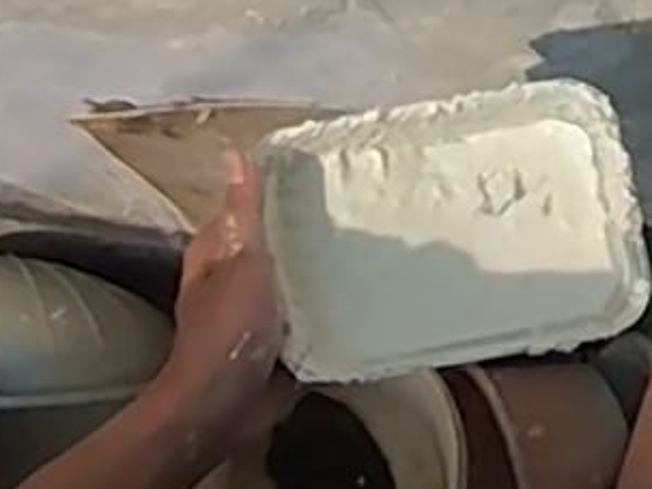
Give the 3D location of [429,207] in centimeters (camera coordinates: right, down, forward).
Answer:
(5.0, -1.8, 60.7)

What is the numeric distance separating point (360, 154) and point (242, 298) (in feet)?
0.331

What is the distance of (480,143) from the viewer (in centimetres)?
61.2

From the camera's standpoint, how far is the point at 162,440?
551 millimetres

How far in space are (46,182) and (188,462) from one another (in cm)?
74.5

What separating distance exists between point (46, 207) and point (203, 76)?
1.471ft

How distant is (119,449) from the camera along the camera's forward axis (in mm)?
549

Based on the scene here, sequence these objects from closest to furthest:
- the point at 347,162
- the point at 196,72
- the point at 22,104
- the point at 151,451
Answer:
the point at 151,451 < the point at 347,162 < the point at 196,72 < the point at 22,104

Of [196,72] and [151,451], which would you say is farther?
[196,72]

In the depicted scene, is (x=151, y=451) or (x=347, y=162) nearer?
(x=151, y=451)

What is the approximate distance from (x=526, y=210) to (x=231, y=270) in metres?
0.149

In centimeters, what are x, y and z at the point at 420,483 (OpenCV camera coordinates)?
(12.3, 30.9, 162.0)

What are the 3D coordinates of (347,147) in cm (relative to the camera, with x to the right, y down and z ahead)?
(1.1, -4.7, 60.5)

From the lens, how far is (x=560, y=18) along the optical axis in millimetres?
800

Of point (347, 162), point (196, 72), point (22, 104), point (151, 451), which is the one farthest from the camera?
point (22, 104)

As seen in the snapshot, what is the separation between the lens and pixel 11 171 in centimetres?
124.8

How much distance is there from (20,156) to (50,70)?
0.753ft

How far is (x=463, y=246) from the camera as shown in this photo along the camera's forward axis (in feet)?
1.975

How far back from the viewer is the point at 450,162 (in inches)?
24.06

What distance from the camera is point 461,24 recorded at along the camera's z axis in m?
0.818

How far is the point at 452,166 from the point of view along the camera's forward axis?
611mm

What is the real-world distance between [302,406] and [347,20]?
0.888 metres
